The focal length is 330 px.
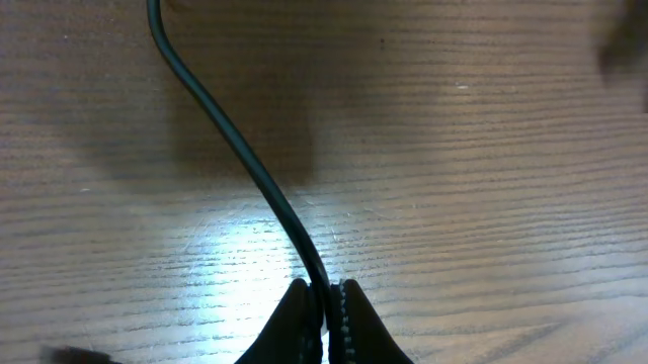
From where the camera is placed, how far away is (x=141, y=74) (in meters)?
0.107

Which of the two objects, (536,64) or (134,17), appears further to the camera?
(536,64)

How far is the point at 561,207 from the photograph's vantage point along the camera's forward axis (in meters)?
0.159

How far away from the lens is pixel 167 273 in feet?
0.413

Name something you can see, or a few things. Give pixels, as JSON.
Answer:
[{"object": "cable", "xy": [233, 131]}]

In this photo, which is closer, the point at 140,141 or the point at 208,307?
the point at 140,141

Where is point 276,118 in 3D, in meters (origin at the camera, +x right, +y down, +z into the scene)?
(-0.018, -0.023, 0.120)

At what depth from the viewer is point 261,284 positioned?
136 mm

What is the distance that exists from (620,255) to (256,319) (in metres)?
0.193

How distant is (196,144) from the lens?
11.7 cm

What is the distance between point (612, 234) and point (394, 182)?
130mm

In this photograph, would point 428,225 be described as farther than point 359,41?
Yes

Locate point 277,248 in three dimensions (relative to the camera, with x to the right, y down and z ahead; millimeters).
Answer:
(-20, 27, 133)

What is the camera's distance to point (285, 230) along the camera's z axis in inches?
5.00

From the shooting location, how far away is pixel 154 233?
12.1 centimetres

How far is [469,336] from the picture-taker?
16.8cm

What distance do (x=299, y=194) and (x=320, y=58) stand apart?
5.1 cm

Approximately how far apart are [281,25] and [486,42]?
81 millimetres
